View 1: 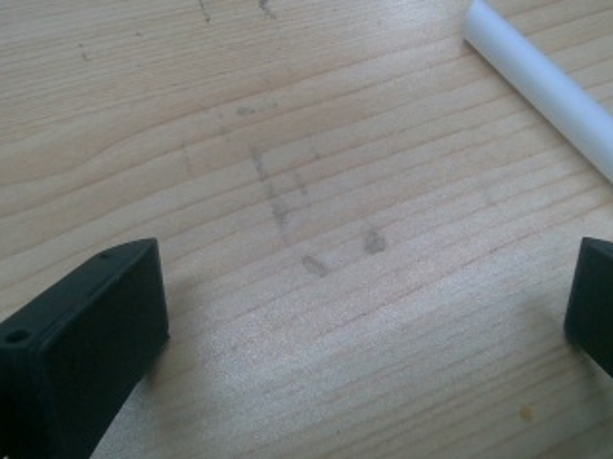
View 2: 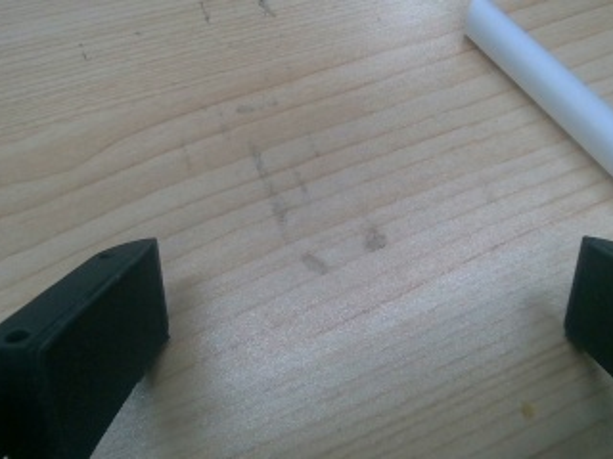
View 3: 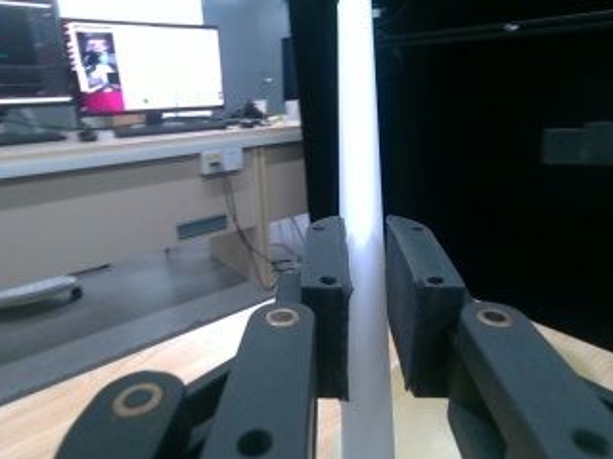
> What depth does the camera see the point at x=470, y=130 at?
1184 mm
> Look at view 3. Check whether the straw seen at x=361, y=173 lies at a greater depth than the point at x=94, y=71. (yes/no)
no
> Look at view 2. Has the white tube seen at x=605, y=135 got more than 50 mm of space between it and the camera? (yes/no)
yes
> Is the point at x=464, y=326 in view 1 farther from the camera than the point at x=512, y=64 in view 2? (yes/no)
no
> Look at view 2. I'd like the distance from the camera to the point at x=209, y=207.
114 mm
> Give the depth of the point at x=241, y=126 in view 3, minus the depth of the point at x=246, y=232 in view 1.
1702 mm
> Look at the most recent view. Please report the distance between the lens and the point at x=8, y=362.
1429 mm
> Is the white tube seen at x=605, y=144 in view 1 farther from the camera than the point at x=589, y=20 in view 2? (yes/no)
no
